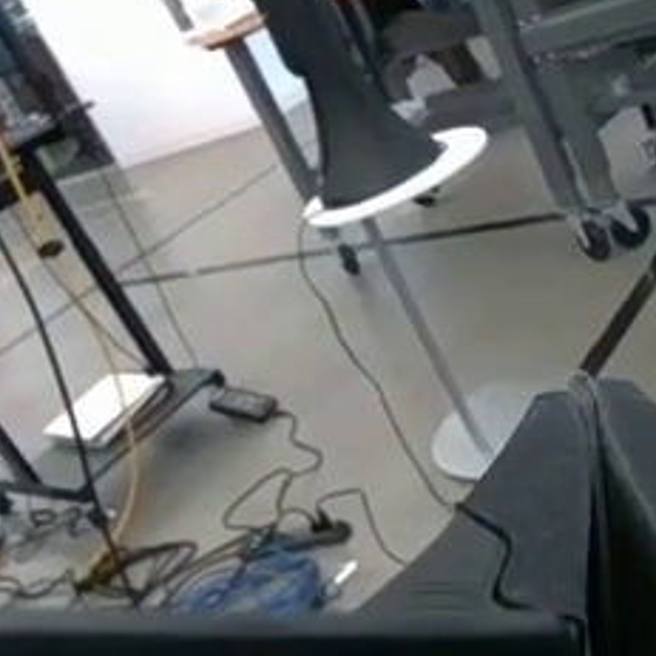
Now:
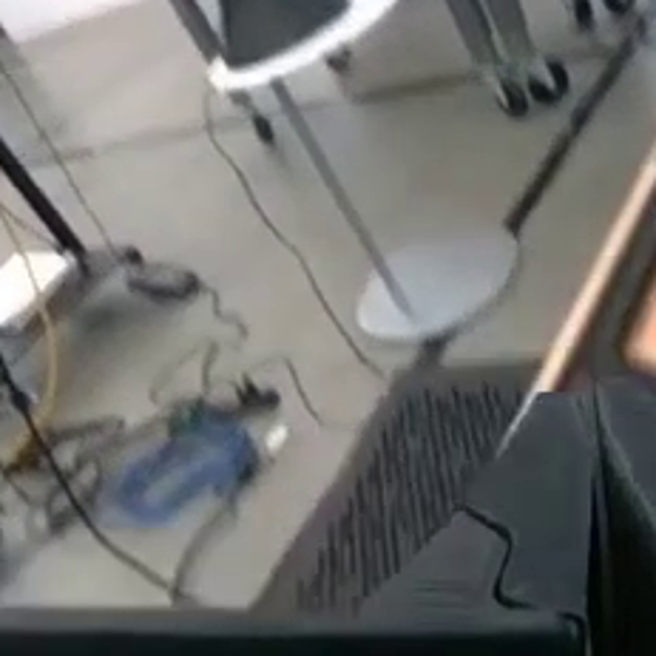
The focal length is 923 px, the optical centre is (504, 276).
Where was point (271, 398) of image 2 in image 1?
[342, 532]
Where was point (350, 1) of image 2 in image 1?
[443, 148]
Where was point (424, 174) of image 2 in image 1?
[504, 311]
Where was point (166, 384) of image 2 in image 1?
[240, 510]
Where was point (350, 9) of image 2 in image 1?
[442, 155]
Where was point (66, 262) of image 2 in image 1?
[154, 381]
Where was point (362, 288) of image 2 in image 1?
[438, 424]
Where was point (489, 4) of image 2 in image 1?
[574, 149]
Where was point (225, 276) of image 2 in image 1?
[304, 403]
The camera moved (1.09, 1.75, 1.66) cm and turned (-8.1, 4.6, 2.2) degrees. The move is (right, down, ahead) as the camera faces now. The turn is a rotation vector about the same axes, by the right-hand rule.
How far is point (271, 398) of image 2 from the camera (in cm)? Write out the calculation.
Match in image 1: (342, 532)
Lens distortion: small
Corrected for the turn = (342, 532) rotated by (8.1, -4.6, -2.2) degrees = (278, 406)
Disparity in y = 406 - 398 = 8 px, too small to triangulate
Estimated depth ≈ 193.6 cm
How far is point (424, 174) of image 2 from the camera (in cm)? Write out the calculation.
Match in image 1: (504, 311)
Lens distortion: small
Corrected for the turn = (504, 311) rotated by (8.1, -4.6, -2.2) degrees = (428, 181)
Disparity in y = 181 - 174 = 7 px, too small to triangulate
Estimated depth ≈ 258.1 cm
